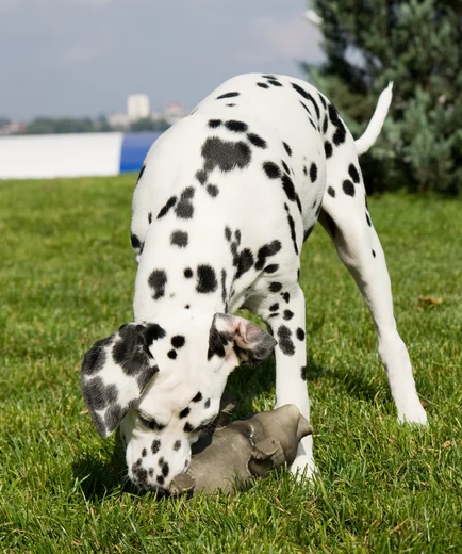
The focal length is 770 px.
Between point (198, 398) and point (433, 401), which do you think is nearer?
point (198, 398)

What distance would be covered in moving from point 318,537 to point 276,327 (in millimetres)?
1159

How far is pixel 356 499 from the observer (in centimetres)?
314

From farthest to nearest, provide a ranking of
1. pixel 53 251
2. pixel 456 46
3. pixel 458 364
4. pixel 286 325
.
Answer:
pixel 456 46 > pixel 53 251 > pixel 458 364 > pixel 286 325

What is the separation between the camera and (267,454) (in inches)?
133

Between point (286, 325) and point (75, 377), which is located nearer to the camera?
point (286, 325)

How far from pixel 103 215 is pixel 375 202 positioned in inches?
179

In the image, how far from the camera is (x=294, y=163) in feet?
12.9

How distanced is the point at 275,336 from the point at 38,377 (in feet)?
6.56

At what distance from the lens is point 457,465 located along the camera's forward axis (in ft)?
11.1

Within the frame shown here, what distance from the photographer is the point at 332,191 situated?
14.4 feet

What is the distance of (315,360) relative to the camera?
507 centimetres

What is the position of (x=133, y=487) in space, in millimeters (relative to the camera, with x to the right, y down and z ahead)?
(-421, 908, 3347)

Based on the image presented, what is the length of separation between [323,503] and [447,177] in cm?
1074

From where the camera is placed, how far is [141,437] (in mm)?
2999

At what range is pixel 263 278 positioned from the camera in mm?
3606

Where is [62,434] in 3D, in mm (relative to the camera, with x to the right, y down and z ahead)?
(-892, 830, 4096)

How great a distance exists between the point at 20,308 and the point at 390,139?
8151 mm

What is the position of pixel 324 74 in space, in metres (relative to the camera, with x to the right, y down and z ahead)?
(1.76, -3.82, 14.45)

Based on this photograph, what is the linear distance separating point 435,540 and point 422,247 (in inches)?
267

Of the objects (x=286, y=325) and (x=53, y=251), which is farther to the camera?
(x=53, y=251)

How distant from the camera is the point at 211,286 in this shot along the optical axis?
317 centimetres

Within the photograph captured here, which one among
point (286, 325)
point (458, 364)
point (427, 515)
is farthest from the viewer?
point (458, 364)
